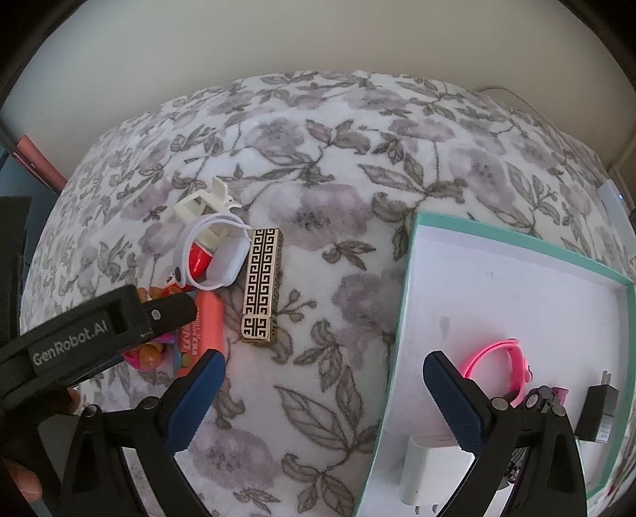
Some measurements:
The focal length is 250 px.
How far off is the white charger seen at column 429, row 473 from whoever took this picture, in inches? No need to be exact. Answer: 4 in
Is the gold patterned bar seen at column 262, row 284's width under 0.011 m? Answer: no
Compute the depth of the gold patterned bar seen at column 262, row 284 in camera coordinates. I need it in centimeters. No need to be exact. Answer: 16 cm
